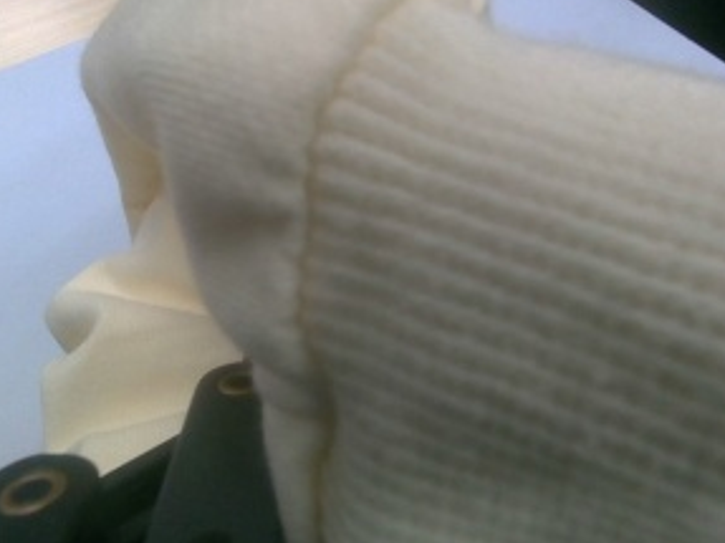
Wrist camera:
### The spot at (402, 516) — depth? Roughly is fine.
roughly 6 centimeters

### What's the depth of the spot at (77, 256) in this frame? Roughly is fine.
roughly 26 centimeters

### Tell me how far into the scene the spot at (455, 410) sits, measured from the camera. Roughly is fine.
roughly 5 centimeters

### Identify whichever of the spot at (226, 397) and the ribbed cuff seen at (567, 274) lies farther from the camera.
the spot at (226, 397)

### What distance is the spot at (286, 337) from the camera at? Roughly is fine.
roughly 6 centimeters

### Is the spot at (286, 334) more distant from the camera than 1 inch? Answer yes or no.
yes

